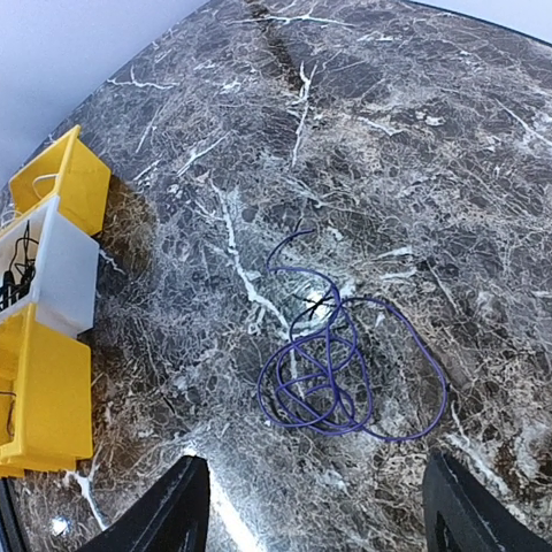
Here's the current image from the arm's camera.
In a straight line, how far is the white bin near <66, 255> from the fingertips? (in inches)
13.0 in
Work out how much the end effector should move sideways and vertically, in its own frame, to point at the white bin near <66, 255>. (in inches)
9.2 in left, then 1.3 in down
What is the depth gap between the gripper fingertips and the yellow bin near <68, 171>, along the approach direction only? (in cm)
29.9 cm
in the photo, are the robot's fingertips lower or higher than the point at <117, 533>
Higher
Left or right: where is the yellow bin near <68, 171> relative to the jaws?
Left
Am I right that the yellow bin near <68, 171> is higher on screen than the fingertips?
Yes
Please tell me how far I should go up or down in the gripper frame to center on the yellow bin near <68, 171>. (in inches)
1.4 in up
